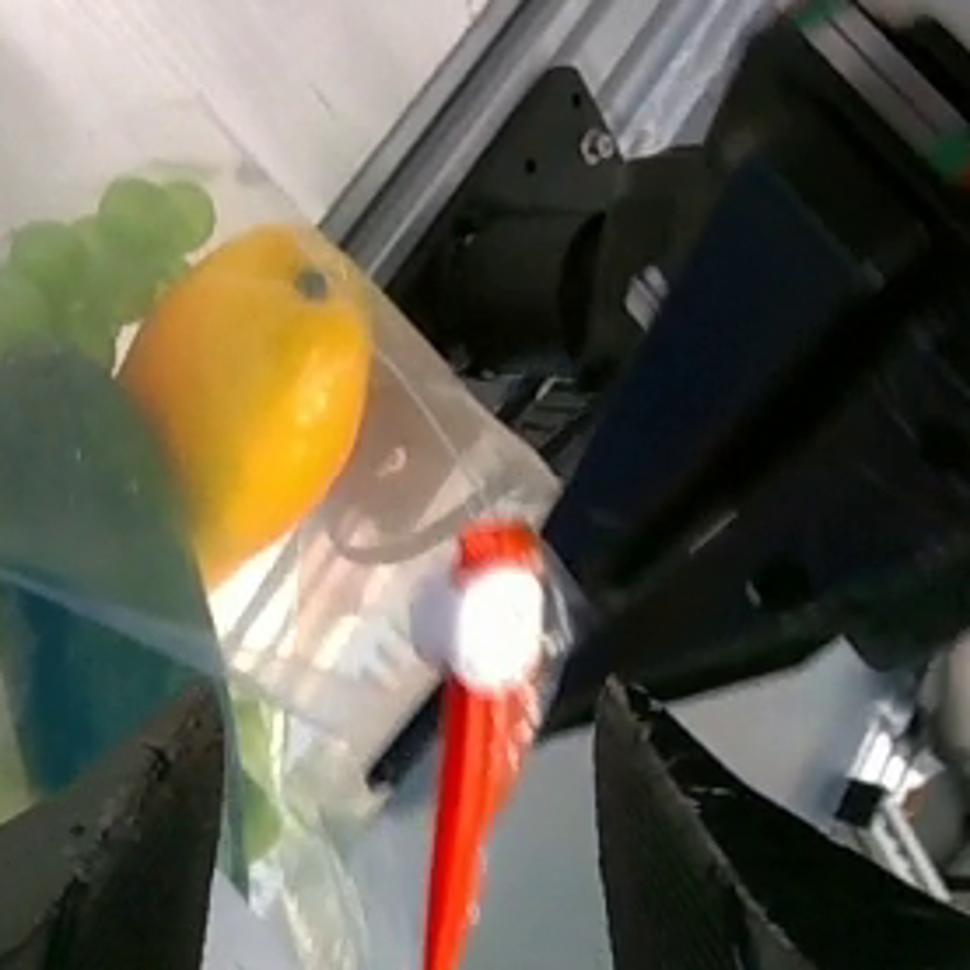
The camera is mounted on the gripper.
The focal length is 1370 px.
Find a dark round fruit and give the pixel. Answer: There isn't a dark round fruit in this view.
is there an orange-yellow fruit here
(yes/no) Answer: Yes.
